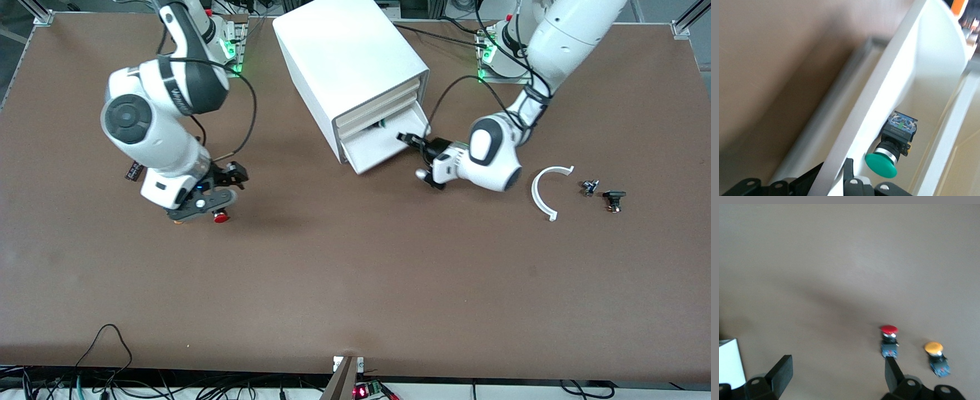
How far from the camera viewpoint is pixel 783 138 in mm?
210

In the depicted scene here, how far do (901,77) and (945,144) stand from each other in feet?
0.299

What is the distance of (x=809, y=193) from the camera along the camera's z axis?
0.345 ft

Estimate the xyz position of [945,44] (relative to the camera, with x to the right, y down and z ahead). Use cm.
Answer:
(11.1, -6.2, 21.1)

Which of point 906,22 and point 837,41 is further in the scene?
point 837,41

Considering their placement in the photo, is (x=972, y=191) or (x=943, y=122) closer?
(x=943, y=122)

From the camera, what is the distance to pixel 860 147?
18.3 cm

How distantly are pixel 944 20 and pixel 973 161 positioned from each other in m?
0.240

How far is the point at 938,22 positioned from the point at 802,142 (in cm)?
21.1

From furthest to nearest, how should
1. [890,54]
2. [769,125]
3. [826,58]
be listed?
1. [826,58]
2. [769,125]
3. [890,54]

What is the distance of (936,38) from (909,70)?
5.3 cm

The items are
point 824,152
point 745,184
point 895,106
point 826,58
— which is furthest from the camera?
point 895,106

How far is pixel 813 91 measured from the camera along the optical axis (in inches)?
8.68

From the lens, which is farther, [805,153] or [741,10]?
[805,153]

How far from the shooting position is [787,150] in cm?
22.8

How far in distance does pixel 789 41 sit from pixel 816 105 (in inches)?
3.96

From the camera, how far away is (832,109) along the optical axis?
249 mm

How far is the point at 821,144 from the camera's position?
0.240m

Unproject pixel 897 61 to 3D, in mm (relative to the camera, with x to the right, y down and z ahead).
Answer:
(40, -31, 154)

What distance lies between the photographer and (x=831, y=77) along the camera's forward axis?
24.2 cm

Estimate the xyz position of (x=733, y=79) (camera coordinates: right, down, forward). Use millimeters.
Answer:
(-86, -13, 133)

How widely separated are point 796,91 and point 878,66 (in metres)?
0.095

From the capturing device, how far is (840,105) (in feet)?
0.833
